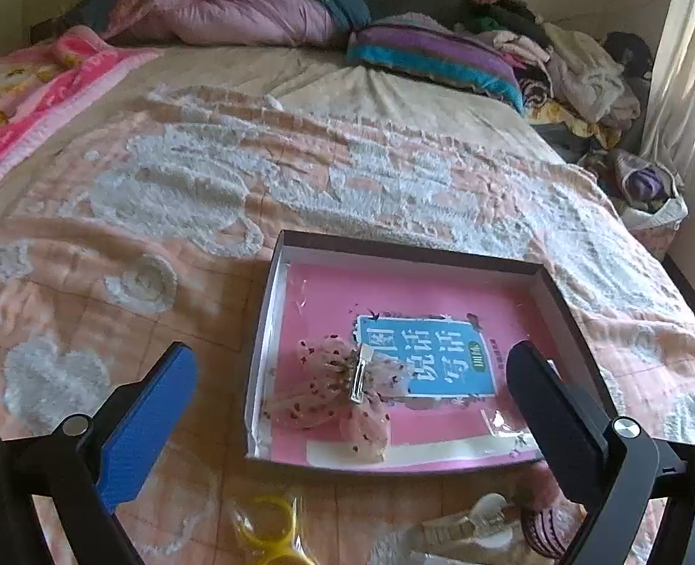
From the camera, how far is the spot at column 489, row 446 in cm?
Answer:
27.1 centimeters
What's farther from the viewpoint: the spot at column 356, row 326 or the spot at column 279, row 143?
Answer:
the spot at column 279, row 143
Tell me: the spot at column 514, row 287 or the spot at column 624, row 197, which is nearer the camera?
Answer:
the spot at column 514, row 287
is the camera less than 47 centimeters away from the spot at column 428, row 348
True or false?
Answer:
true
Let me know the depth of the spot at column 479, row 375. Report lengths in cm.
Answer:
32.2 centimeters
